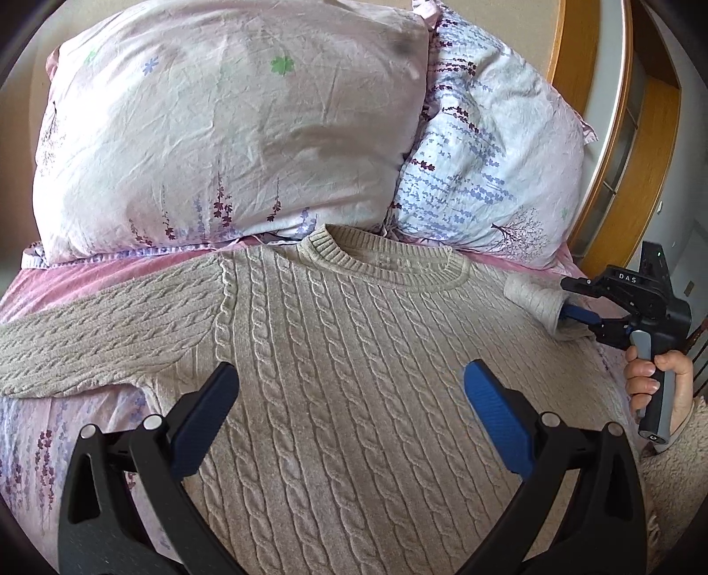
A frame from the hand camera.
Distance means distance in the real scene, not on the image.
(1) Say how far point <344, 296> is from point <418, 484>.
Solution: roughly 181 millimeters
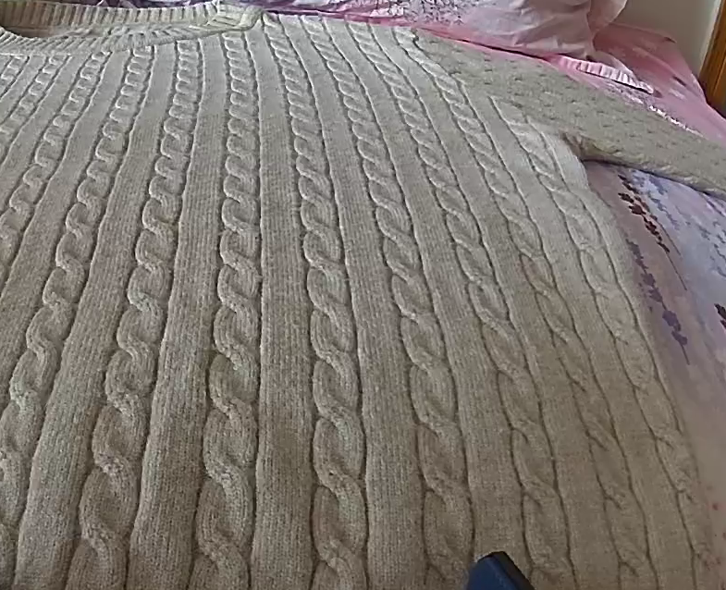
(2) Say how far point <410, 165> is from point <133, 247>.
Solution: roughly 119 millimeters
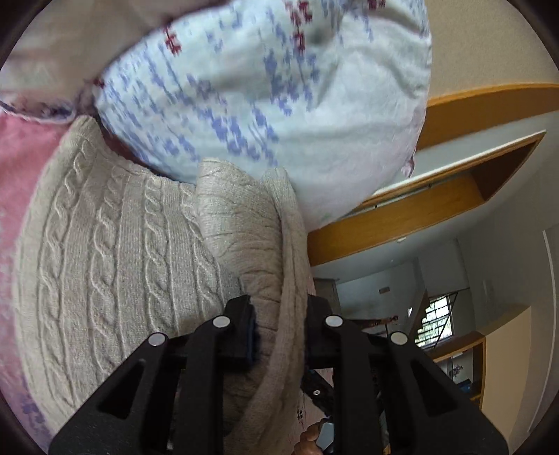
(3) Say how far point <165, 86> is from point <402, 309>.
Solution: roughly 5098 millimeters
